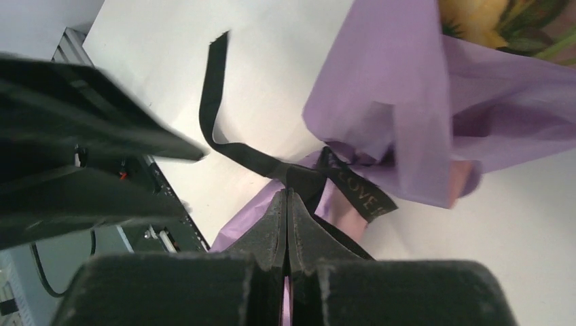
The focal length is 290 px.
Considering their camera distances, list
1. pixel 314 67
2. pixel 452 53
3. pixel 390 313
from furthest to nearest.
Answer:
pixel 314 67
pixel 452 53
pixel 390 313

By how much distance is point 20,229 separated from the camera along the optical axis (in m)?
0.12

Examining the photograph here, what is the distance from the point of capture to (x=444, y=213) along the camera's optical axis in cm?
25.0

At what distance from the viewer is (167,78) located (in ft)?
1.39

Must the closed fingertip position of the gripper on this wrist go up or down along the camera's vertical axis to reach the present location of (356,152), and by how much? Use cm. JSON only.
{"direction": "up", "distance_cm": 2.4}

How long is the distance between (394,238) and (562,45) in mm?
188

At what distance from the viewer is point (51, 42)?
1.861 feet

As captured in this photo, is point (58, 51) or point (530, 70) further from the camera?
point (58, 51)

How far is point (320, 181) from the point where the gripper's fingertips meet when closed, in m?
0.09

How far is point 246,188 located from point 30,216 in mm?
235

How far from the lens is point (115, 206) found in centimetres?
14.7

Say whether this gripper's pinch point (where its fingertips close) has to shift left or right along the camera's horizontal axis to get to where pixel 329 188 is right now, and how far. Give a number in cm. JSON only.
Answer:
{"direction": "right", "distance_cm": 3.1}

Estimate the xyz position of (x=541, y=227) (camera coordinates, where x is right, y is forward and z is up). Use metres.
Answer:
(0.190, 0.219, -0.049)

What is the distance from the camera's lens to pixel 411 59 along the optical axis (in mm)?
158

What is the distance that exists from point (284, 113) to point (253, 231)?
0.25 metres

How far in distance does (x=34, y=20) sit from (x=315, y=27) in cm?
54.8

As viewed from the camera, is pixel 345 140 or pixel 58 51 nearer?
pixel 345 140

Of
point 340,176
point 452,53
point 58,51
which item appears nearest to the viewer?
point 452,53

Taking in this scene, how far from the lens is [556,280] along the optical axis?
0.701ft

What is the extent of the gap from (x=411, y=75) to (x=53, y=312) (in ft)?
2.37

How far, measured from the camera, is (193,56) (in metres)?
0.40

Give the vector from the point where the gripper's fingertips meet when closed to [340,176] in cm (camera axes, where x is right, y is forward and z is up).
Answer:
(4.0, 7.4, 0.6)

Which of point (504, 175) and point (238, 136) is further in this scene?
point (238, 136)

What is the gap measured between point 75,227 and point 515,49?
29.5cm

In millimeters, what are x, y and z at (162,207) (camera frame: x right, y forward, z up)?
(-72, 162, -25)

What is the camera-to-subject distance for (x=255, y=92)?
0.35 metres

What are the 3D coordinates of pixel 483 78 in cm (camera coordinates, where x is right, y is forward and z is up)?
(12.4, 18.7, 5.5)
